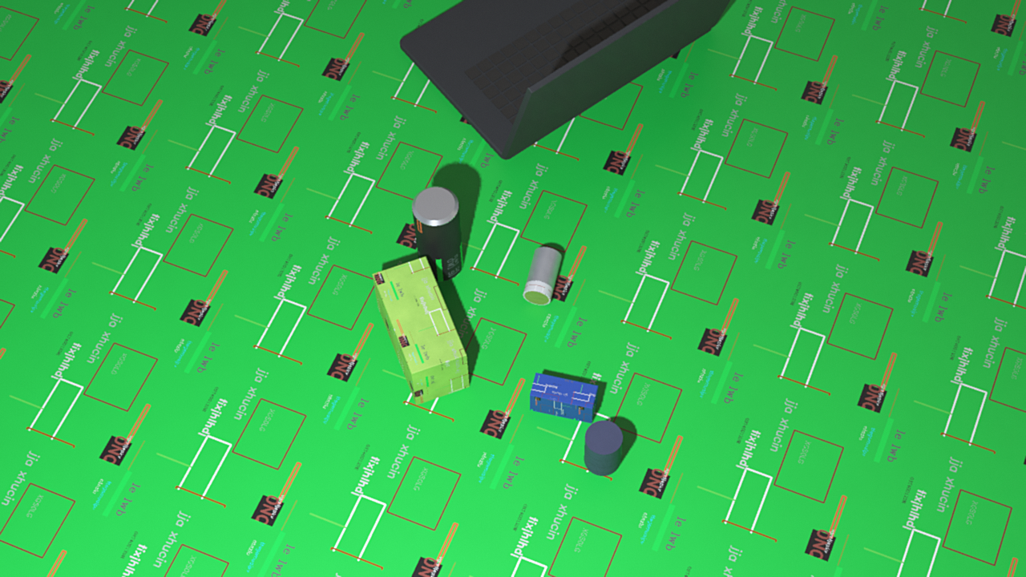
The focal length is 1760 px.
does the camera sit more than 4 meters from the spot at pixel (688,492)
No
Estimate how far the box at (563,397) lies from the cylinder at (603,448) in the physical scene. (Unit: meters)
Roughly 0.08 meters
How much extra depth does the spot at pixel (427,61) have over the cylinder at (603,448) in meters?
Roughly 0.32 meters
